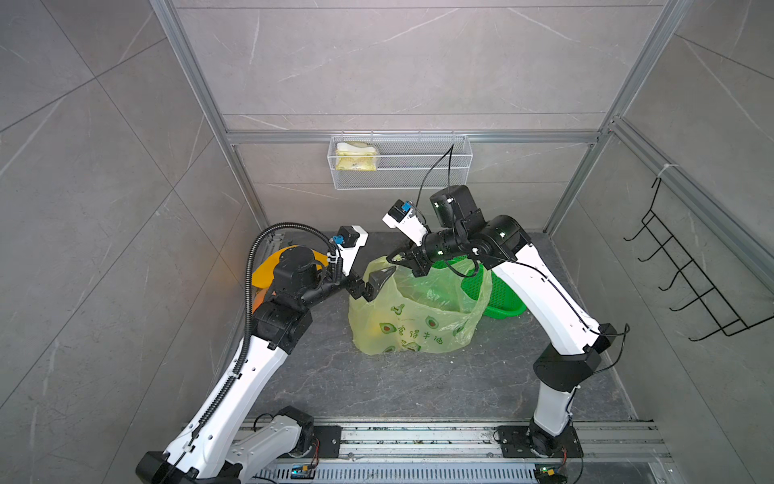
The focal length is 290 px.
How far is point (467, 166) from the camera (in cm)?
89.5
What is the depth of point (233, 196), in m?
0.995
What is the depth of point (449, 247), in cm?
54.3
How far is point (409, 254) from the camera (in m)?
0.557
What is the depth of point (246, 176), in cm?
104.5
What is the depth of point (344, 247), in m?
0.519
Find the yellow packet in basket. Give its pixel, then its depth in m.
(348, 159), 0.882 m
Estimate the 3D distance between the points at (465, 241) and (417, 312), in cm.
28.9
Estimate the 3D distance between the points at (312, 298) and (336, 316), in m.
0.469
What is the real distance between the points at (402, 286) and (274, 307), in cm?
46.2
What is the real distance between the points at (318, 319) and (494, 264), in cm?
68.0
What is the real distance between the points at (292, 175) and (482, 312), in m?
0.801
